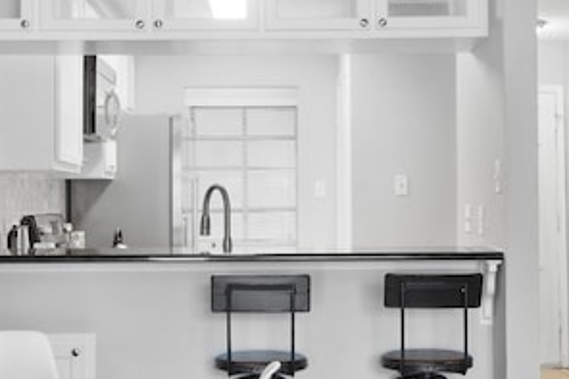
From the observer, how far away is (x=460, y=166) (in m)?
5.61

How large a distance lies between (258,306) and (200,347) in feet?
1.39

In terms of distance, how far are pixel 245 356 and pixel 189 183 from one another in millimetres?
3401

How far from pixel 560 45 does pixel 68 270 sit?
4.62 m

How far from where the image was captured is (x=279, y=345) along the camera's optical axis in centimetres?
383

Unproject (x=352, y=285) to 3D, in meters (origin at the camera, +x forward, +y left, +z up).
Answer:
(3.83, -0.28, -0.39)

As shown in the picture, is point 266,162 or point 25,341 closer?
point 25,341

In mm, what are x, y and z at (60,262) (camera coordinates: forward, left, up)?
(3661, 859, -280)

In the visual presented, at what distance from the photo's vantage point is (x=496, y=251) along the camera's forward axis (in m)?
3.74

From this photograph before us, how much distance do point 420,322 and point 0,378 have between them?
1.66m

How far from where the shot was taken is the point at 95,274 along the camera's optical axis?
3.83 meters

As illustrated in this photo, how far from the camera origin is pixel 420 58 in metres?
5.80

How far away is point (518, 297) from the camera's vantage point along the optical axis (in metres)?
3.66

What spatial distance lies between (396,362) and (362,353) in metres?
0.31

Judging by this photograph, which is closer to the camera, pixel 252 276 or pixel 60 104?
pixel 252 276

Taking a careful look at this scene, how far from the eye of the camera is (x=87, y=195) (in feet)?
19.9

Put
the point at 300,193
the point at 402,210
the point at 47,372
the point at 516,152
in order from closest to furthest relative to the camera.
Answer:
the point at 47,372, the point at 516,152, the point at 402,210, the point at 300,193

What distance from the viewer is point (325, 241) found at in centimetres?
687

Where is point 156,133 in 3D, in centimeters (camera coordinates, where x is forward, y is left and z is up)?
(604, 81, 35)

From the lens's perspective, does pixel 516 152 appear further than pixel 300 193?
No

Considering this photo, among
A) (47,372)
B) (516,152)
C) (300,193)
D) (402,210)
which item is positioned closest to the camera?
(47,372)

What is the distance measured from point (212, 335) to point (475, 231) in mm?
1724

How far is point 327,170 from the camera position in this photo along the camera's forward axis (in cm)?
693
